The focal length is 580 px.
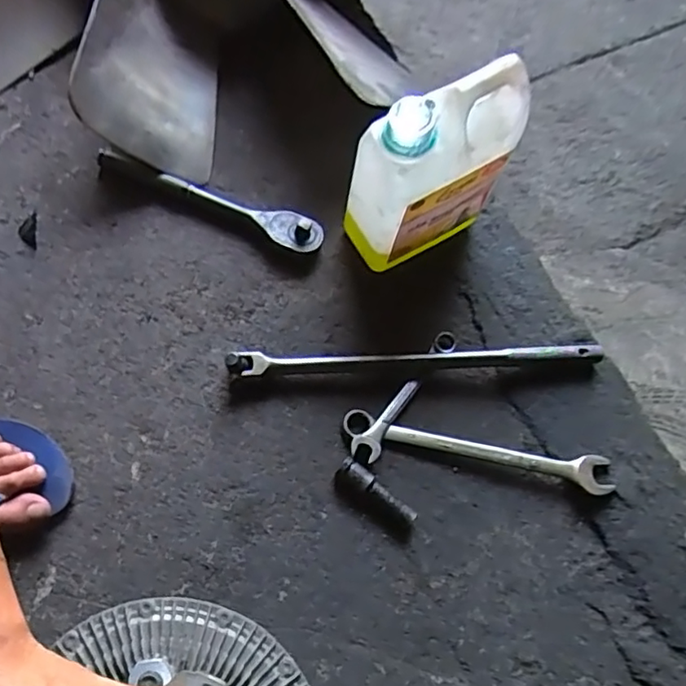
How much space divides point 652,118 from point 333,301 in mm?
882

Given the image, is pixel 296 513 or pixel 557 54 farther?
pixel 557 54

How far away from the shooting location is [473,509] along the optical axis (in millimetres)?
543

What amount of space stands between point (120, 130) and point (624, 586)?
0.629 meters

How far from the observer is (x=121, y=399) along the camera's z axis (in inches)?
20.48

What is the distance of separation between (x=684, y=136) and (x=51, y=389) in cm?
114.5

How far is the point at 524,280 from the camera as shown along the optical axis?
0.650 meters

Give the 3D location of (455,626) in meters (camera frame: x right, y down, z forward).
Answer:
(0.097, 0.248, 0.491)

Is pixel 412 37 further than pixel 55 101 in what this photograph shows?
Yes

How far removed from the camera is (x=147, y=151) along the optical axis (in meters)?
0.602

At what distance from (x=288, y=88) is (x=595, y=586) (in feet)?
1.870

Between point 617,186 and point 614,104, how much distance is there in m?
0.194

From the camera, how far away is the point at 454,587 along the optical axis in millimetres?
507

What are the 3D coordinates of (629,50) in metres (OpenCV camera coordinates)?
(0.511, -0.517, 1.323)

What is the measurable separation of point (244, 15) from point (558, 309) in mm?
443

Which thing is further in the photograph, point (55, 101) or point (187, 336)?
point (55, 101)

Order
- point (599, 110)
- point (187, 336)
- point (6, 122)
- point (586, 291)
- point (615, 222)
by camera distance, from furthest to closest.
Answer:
point (599, 110), point (615, 222), point (586, 291), point (6, 122), point (187, 336)

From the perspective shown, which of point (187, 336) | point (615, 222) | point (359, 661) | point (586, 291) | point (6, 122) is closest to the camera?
point (359, 661)

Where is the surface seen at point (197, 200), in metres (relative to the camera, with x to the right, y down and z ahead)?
(-0.155, -0.141, 0.624)

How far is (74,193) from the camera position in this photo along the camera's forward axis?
0.604 m

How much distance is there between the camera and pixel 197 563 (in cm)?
46.7

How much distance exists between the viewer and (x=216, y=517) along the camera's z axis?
1.609 feet

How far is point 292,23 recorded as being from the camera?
646 millimetres
